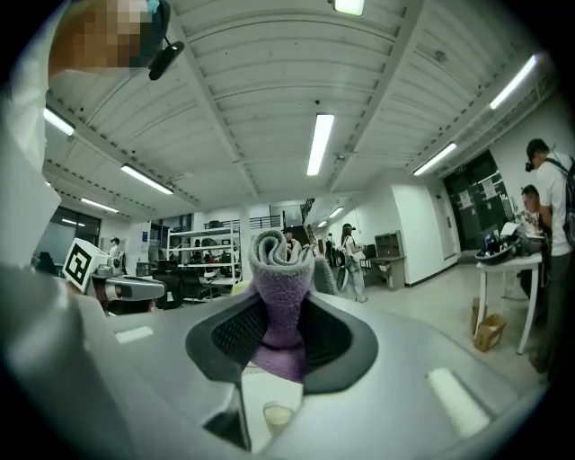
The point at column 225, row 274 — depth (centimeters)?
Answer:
Depth: 351.2cm.
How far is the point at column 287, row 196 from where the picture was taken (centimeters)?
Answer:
It's 387.8cm away.
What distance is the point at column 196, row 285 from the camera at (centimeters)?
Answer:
I'd estimate 233.9cm.
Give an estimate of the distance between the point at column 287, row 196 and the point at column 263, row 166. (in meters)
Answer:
Around 1.325m, point to point.
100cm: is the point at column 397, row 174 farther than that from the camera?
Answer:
Yep.
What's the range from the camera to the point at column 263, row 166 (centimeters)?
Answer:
It's 273.7cm away.
